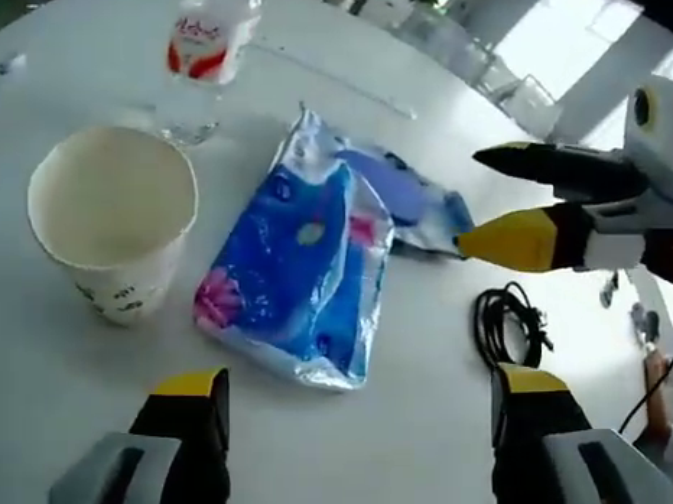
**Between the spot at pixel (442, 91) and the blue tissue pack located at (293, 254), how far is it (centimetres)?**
67 cm.

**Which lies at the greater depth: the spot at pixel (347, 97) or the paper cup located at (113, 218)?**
The spot at pixel (347, 97).

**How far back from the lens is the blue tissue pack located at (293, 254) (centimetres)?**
18 cm.

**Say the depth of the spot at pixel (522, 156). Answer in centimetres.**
19 cm.

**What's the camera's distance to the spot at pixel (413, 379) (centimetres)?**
20 cm.

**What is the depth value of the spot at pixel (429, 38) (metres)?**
1.56 m.

